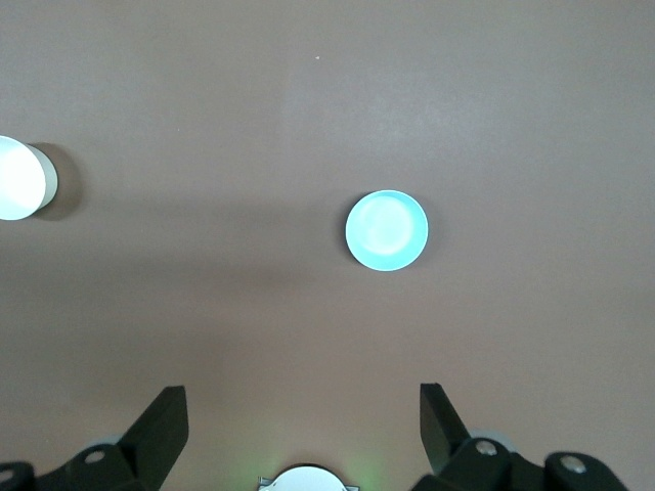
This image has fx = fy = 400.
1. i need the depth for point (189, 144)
595 mm
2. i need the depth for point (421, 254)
625 mm
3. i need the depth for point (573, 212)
604 mm
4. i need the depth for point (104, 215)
623 mm
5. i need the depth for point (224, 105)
581 mm
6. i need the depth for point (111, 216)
623 mm
